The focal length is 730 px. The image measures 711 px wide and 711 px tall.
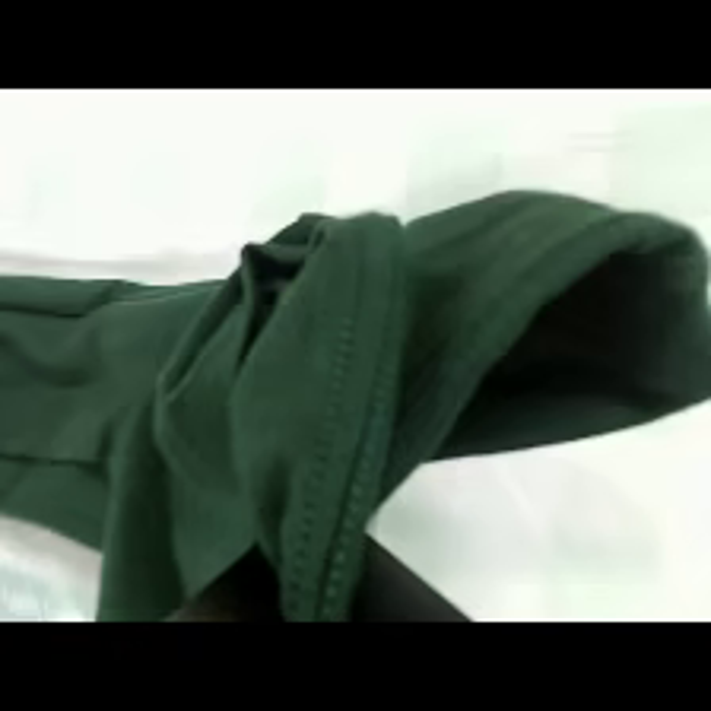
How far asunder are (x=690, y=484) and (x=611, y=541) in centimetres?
3.3

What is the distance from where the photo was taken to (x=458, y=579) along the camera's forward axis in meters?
0.282

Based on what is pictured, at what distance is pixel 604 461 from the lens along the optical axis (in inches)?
10.20

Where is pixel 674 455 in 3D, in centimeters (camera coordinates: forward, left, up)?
(24.8, -12.4, -2.1)

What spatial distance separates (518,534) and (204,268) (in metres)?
0.171

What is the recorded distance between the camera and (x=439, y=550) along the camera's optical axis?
28.6 centimetres

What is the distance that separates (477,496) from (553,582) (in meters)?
0.041

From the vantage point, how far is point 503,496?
0.275 metres

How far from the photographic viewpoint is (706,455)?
0.243m

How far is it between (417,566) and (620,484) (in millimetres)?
83

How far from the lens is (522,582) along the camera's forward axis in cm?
27.1

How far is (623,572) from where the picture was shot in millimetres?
254

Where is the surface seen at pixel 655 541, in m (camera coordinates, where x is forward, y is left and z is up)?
(0.250, -0.119, -0.050)

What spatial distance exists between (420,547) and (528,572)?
0.042 m

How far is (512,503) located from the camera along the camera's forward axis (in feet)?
0.895

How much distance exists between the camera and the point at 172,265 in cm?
32.7

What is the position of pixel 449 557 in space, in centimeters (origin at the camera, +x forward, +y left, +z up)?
(28.4, -5.5, -6.3)
